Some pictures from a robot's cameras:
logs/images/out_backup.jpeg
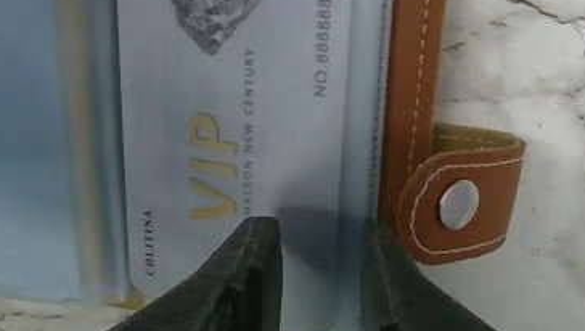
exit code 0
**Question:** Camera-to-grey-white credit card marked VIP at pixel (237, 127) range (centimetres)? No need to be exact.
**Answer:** 15cm

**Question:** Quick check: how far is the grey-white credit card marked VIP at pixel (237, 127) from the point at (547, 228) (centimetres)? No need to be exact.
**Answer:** 7cm

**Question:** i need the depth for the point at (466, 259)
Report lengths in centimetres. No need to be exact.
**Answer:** 15cm

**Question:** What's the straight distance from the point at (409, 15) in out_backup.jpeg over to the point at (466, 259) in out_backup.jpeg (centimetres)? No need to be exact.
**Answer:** 5cm

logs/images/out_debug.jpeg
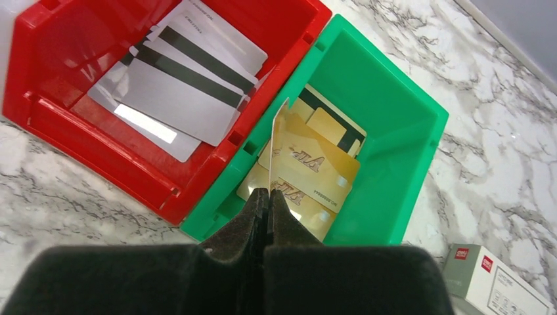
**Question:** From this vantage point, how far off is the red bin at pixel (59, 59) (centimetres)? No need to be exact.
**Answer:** 16cm

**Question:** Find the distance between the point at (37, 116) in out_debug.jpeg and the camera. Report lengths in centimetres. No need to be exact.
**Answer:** 16cm

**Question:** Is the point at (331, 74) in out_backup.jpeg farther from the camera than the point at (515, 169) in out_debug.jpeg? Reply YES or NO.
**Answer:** NO

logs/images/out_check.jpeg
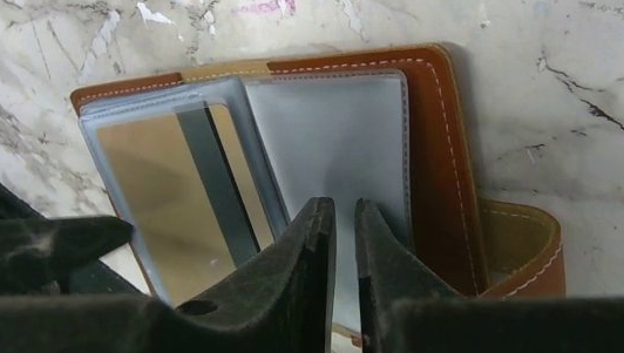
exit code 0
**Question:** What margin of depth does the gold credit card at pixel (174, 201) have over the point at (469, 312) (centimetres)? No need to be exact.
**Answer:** 15cm

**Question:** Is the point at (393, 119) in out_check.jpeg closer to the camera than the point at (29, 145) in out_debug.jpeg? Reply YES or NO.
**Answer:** YES

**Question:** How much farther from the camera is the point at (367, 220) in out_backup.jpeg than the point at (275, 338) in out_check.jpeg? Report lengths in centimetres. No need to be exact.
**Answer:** 7cm

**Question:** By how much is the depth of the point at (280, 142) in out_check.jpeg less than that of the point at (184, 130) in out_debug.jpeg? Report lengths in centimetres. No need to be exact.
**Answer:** 7cm

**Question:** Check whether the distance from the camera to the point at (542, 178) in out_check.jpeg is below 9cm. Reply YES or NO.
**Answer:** NO

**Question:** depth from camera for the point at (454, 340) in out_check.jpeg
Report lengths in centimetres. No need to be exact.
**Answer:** 3cm

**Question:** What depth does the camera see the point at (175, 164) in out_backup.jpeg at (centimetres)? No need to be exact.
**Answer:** 16cm

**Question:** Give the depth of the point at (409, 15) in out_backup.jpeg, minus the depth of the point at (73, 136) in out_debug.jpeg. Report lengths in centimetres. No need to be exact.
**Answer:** -3cm

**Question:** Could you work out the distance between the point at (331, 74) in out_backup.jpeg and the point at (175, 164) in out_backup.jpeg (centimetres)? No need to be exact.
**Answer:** 4cm

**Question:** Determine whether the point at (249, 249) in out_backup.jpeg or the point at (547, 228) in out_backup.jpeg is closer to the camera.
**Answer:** The point at (249, 249) in out_backup.jpeg

